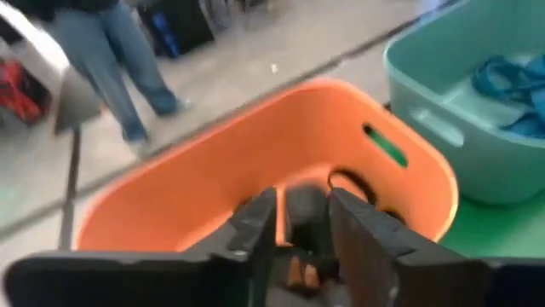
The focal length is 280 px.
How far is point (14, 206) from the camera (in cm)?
193.0
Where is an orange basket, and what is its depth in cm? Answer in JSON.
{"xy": [295, 139], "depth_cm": 31.5}
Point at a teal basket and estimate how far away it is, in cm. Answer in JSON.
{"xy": [481, 29], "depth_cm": 33.4}
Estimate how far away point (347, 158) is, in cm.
30.4
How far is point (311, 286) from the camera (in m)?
0.218
